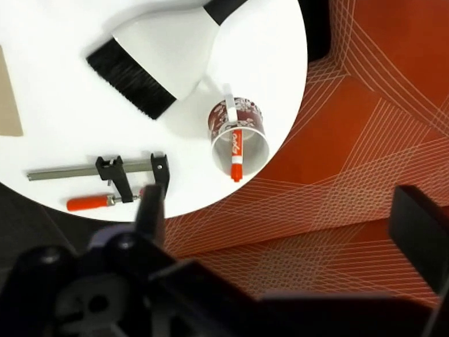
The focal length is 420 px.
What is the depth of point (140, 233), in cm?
11.9
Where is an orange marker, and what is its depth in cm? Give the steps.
Pixel: (235, 173)
Edge pixels: (236, 129), (236, 181)
Size in pixels = 181 - 129 = 52 px
True size ≈ 7.4 cm
Distance from the camera = focal length * true size / size in pixels = 420 * 7.4 / 52 = 59.8 cm
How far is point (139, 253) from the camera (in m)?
0.11
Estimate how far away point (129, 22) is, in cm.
58.8
